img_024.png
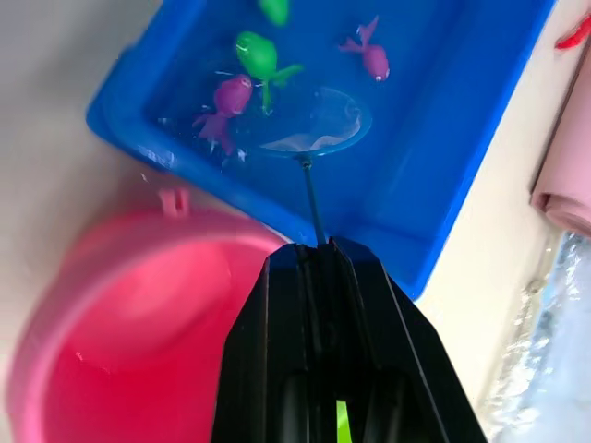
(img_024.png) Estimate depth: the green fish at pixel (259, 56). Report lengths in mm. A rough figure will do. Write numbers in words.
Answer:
One hundred eighty millimetres.
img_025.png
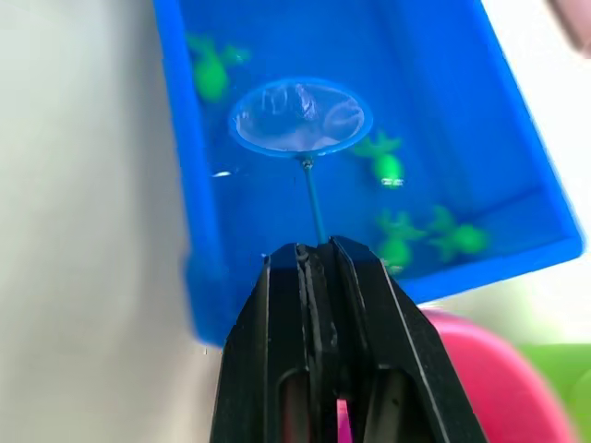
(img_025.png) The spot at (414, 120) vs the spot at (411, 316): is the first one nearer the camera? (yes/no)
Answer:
No.
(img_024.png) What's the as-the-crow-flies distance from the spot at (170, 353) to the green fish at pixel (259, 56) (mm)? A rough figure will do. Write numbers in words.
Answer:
One hundred sixty-four millimetres.
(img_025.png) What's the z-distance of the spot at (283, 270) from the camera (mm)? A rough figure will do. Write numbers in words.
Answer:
Seventy-one millimetres.
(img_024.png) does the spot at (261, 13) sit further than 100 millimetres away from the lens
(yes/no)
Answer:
Yes.
